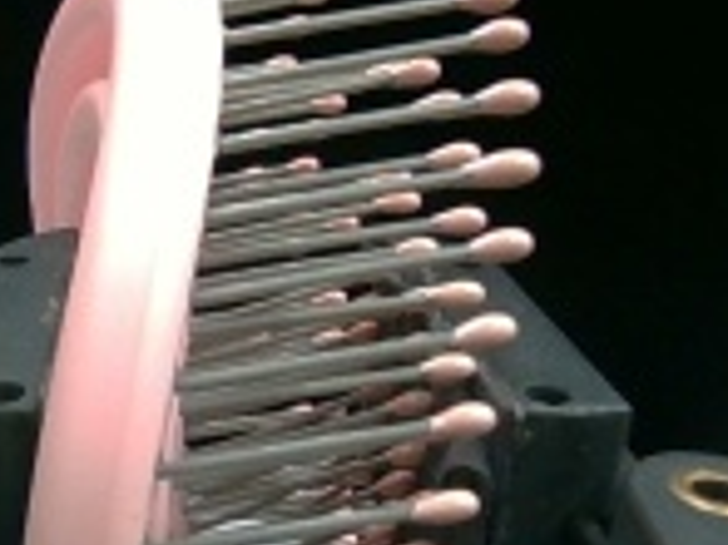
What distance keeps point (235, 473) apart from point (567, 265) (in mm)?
1119

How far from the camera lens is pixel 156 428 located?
0.249ft

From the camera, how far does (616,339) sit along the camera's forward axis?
1186mm

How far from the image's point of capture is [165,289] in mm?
78

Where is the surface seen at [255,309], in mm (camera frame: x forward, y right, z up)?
(98, -10, -3)

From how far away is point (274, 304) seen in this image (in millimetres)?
98

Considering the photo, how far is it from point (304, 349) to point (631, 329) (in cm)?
112.1

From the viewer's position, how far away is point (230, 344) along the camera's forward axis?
0.311ft

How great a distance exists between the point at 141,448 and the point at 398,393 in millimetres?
27

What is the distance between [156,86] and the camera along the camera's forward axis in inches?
3.39

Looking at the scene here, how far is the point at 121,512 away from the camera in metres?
0.07

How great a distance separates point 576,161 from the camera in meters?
1.17

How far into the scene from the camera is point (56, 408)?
0.245 ft

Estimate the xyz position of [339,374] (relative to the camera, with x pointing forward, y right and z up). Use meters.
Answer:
(0.092, -0.002, -0.009)

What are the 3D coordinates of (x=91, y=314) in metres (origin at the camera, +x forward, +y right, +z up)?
(0.076, -0.020, -0.003)

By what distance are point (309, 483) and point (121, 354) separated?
25 millimetres
